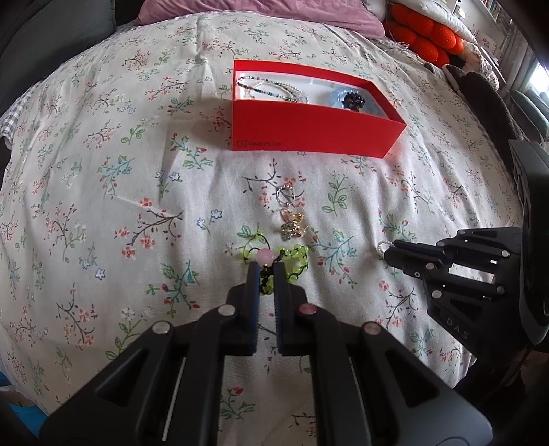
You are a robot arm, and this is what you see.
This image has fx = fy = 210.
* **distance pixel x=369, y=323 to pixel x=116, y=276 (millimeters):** 161
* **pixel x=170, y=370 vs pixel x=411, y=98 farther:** pixel x=411, y=98
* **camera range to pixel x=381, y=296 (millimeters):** 145
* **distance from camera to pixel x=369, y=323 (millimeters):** 66
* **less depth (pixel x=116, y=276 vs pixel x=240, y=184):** pixel x=116, y=276
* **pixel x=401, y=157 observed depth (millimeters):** 216
